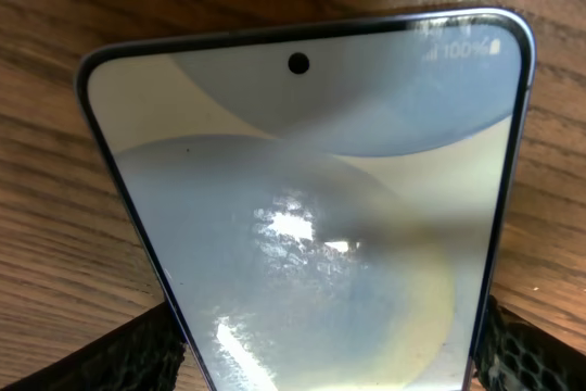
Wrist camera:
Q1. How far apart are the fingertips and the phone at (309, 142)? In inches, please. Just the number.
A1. 2.1

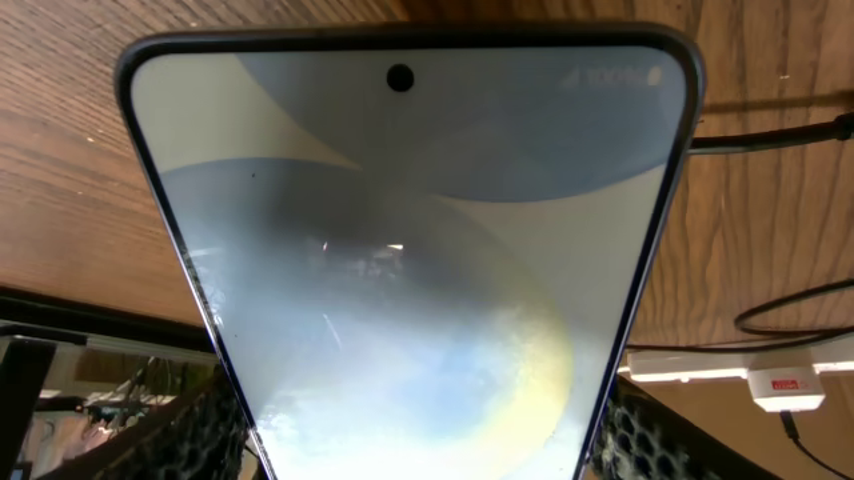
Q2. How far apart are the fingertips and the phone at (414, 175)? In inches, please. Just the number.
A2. 2.2

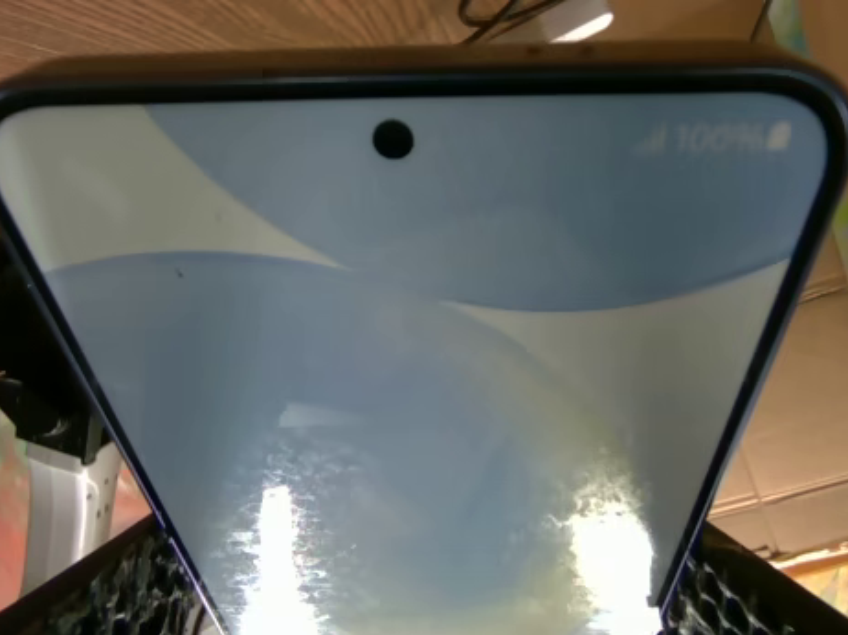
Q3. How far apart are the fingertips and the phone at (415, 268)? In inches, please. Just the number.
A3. 2.2

